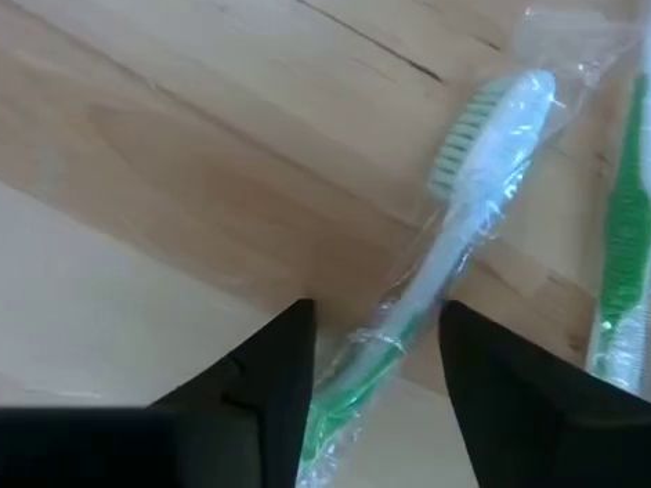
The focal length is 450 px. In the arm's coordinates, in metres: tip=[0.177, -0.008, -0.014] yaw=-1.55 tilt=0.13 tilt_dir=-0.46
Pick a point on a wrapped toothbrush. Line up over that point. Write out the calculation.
Wrapped toothbrush: pixel (447, 253)
Spot straight below the gripper: (377, 316)
Gap right in the image ≈ 0.016 m
Gap up in the image ≈ 0.016 m
Image right, in the arm's axes = (cos(yaw), sin(yaw)) = (cos(-1.55), sin(-1.55)) = (0.021, -1.000)
Image up, in the arm's axes = (-sin(yaw), cos(yaw)) = (1.000, 0.021)
Move = gap right × image right + gap up × image up = 0.016 × (0.021, -1.000) + 0.016 × (1.000, 0.021) = (0.016, -0.016) m
Goal = tip + move = (0.177, -0.008) + (0.016, -0.016) = (0.193, -0.024) m
Distance to move = √(0.016² + (-0.016)²) = 0.023 m
Lined up to begin with (within 0.02 m)? 0.023 ≥ 0.02, so no
